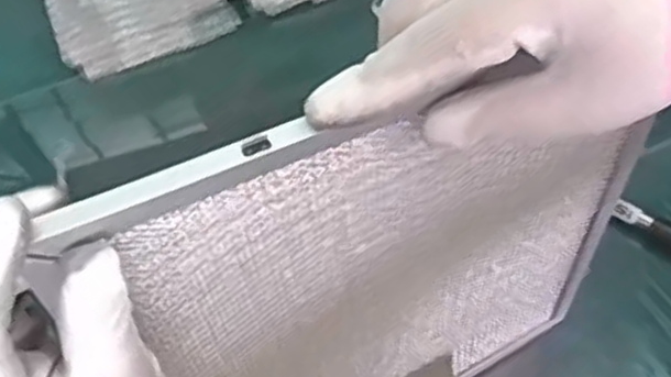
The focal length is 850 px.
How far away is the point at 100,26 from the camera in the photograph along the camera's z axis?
2.451 feet

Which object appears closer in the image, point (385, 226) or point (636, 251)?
point (385, 226)

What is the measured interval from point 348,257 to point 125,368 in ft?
0.371

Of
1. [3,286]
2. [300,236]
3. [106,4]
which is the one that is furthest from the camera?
[106,4]

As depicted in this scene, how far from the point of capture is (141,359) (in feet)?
1.014

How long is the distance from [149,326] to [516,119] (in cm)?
17.1

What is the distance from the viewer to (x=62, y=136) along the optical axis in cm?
124.9

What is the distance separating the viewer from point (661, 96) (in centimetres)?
28.6

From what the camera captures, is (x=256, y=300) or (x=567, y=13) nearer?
(x=567, y=13)

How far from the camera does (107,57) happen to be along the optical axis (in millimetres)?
760

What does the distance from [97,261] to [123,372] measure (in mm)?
47

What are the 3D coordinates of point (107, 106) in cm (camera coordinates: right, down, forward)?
(-33.9, -12.3, 129.0)

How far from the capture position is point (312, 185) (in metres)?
0.323

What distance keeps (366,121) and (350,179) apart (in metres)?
0.048

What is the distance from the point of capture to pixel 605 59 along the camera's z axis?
0.899 feet

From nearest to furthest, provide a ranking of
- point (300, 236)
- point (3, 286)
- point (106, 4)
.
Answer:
point (3, 286)
point (300, 236)
point (106, 4)

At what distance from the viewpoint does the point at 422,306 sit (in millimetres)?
488

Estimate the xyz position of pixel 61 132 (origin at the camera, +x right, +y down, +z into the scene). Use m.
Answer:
(-0.393, -0.081, 1.248)

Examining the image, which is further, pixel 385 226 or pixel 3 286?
pixel 385 226

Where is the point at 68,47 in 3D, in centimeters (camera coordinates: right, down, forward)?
(-23.3, -12.4, 76.1)

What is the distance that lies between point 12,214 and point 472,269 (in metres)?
0.281

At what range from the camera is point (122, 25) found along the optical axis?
74.7 cm

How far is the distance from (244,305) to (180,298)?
0.111 ft
